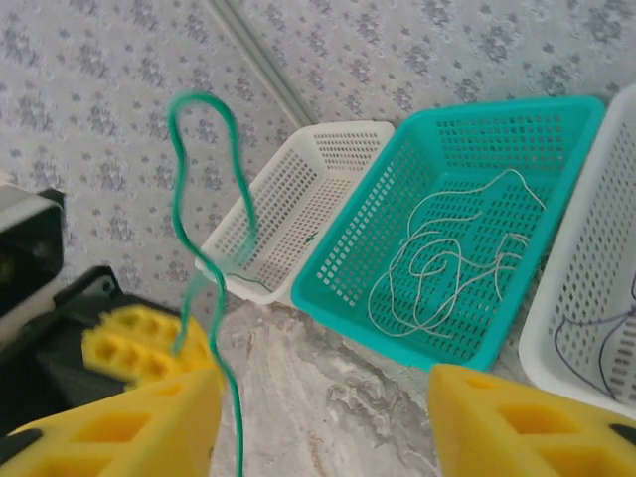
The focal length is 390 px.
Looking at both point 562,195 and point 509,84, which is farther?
point 509,84

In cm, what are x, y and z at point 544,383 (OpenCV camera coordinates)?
(16.5, 10.6, 28.2)

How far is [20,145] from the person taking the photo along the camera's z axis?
0.542m

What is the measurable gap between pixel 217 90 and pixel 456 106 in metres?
0.427

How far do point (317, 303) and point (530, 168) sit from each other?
336mm

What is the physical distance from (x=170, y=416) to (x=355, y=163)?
692 mm

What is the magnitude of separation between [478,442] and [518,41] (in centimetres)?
52.3

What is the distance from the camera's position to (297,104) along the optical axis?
2.660ft

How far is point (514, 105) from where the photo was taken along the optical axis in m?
0.481

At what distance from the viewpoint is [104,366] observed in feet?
0.539

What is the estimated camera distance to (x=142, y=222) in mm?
666

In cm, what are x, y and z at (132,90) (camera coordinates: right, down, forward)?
(-30.2, -24.0, 62.3)

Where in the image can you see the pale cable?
(437, 258)

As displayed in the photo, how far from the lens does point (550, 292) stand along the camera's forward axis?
31.9 cm

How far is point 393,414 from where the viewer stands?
0.436 metres

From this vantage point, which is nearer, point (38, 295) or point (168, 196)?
point (38, 295)

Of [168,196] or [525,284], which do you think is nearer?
[525,284]

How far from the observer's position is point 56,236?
6.93 inches
